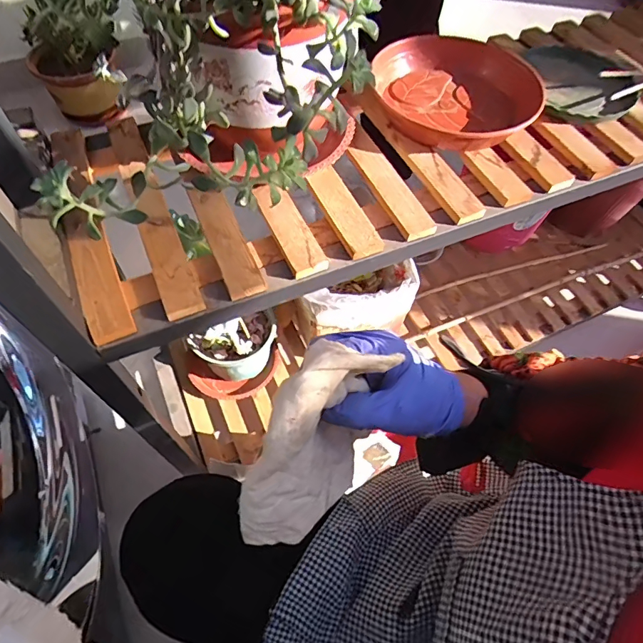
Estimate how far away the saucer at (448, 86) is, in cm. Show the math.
Opposite edges: (372, 71), (545, 97)
Actual size ≈ 18.6 cm
Size in pixels = √((545 − 372)² + (97 − 71)²) = 175 px
Focal length ≈ 440 px
Depth = focal length × actual size ÷ size in pixels = 440 × 18.6 ÷ 175 = 46.8 cm
